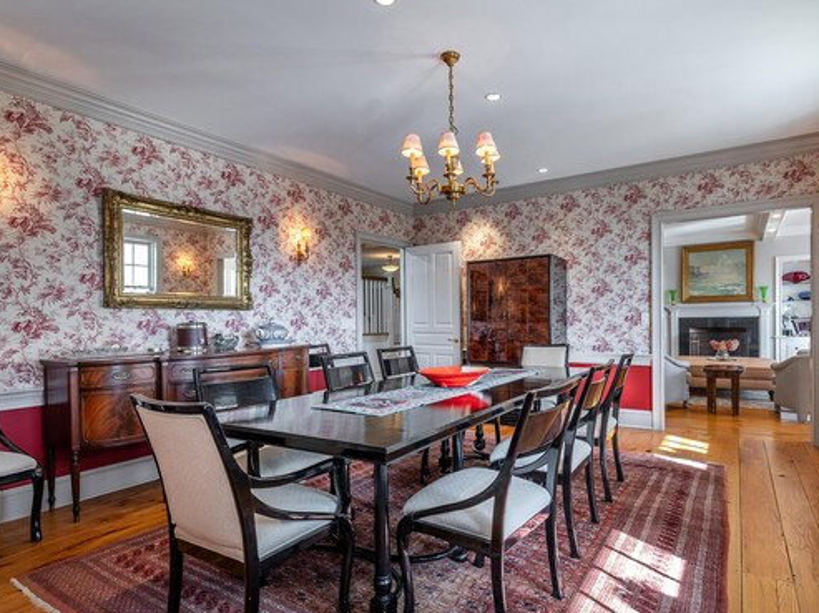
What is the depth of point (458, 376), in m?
2.713
